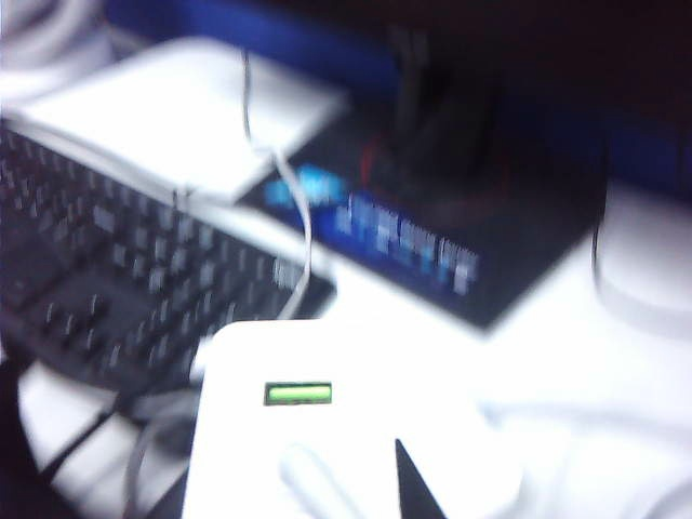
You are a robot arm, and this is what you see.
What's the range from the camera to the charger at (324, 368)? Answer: Close to 8.7 cm.
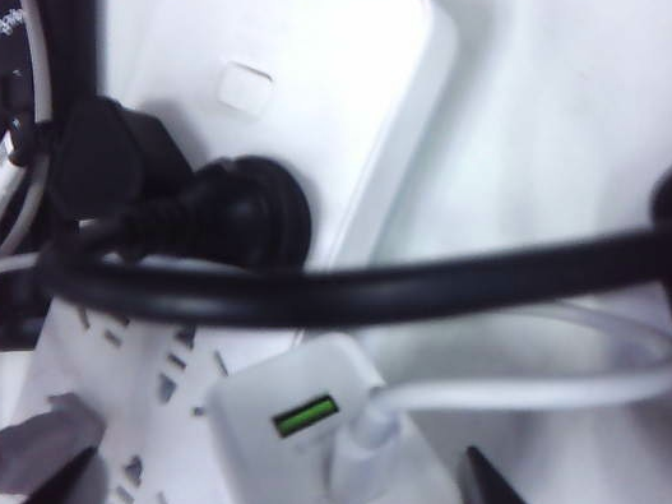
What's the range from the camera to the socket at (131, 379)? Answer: Close to 16.5 cm.
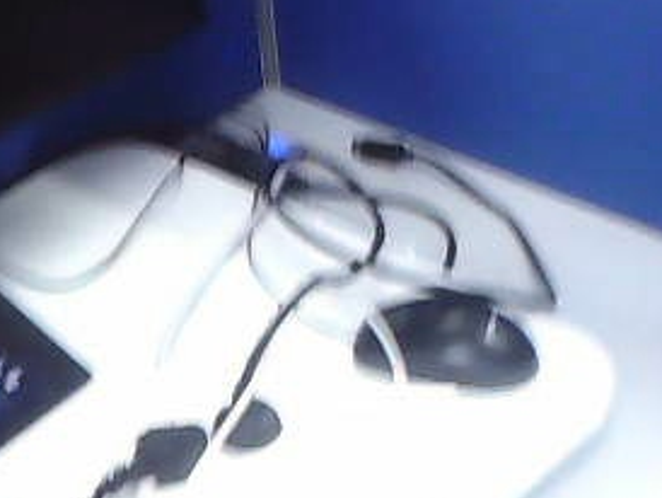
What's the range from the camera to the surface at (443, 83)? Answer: Close to 90.7 cm.
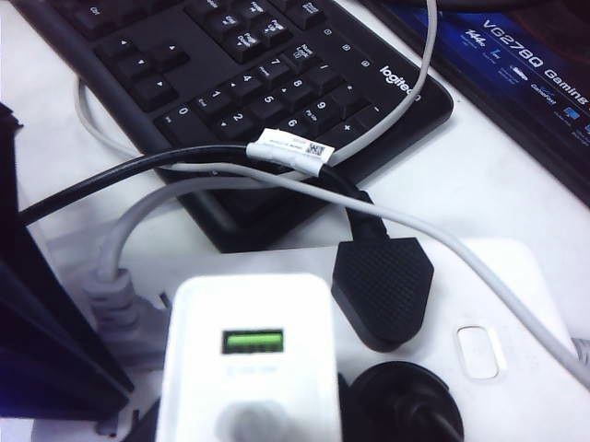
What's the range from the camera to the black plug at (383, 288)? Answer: Close to 13.9 cm.
